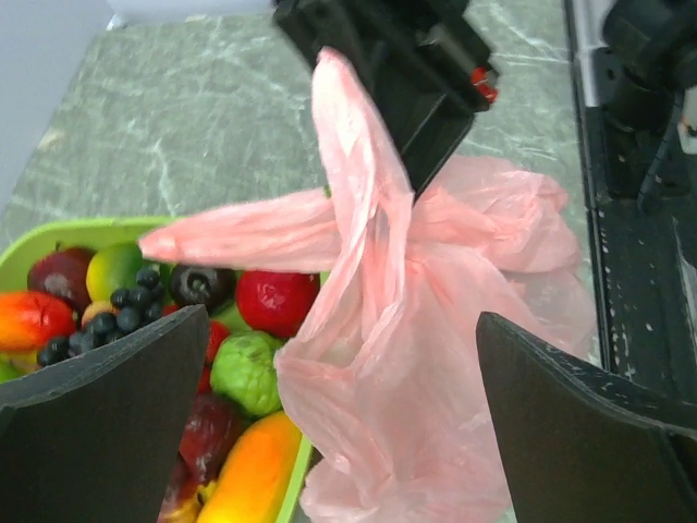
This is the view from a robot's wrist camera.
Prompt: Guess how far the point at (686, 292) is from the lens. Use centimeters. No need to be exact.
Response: 39 cm

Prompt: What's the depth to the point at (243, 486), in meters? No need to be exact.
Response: 0.33 m

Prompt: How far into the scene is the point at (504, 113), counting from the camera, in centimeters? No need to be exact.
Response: 52 cm

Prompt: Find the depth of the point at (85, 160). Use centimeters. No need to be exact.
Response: 63 cm

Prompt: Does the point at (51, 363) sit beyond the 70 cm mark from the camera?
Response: No

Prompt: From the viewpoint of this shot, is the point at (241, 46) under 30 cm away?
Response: No

